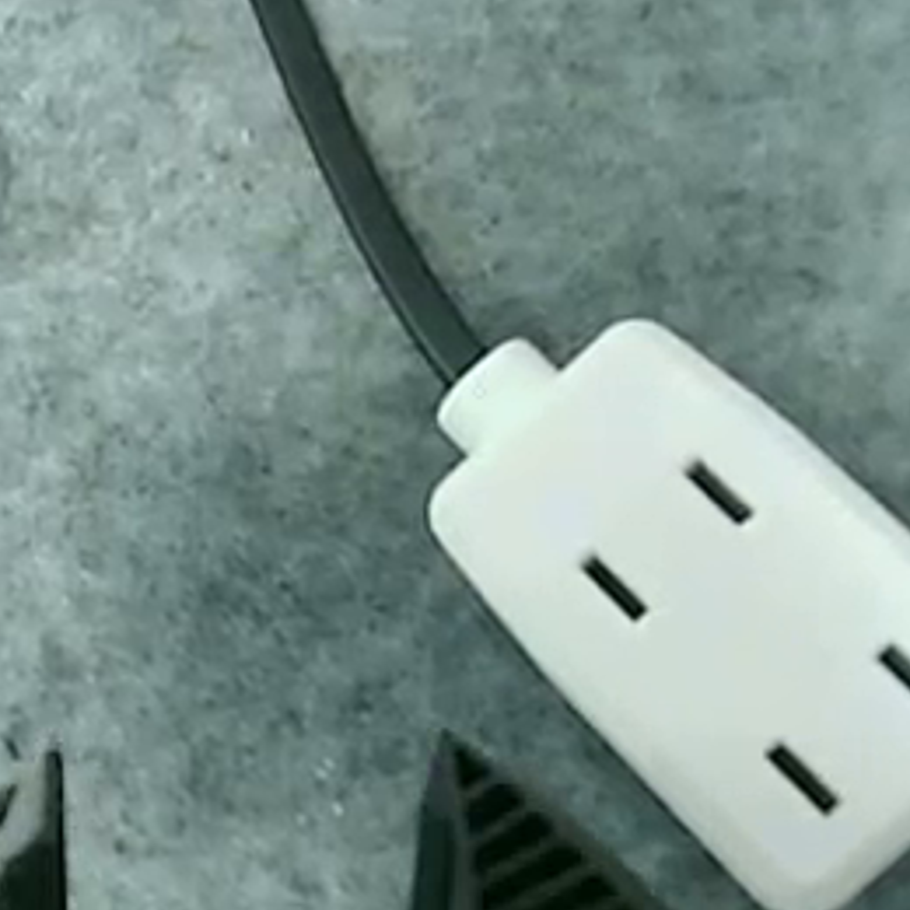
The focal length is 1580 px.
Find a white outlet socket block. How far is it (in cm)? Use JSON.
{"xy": [806, 684], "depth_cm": 12.9}
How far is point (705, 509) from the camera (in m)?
0.13
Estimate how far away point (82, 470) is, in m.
0.17
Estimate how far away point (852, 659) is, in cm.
12.8
